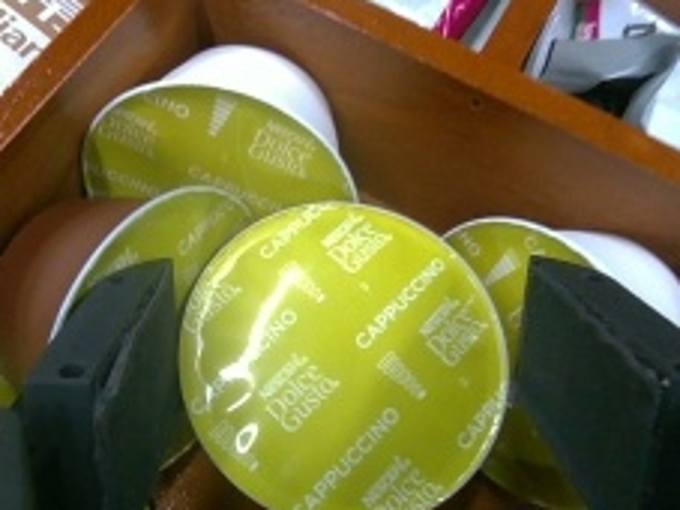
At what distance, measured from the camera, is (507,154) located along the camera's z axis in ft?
0.407

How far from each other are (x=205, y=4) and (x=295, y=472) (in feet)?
0.299

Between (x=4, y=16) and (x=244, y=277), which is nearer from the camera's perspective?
(x=244, y=277)

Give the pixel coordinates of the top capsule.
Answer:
(342,388)

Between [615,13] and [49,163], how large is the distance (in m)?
0.130

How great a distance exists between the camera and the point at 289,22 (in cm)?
12.3

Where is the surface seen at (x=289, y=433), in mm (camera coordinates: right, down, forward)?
(-7, 24, 89)

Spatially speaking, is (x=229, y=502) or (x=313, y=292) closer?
(x=313, y=292)

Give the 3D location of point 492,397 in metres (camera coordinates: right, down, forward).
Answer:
(0.020, 0.019, 0.089)

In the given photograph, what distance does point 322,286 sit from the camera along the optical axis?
3.54 inches

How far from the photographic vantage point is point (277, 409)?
0.084m

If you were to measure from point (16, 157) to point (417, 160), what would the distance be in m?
0.077

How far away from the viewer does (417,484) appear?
9.9 cm

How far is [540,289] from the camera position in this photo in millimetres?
93

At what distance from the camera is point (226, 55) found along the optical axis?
12.3cm

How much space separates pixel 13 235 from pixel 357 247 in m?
0.060

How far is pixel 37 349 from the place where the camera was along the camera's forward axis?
91mm
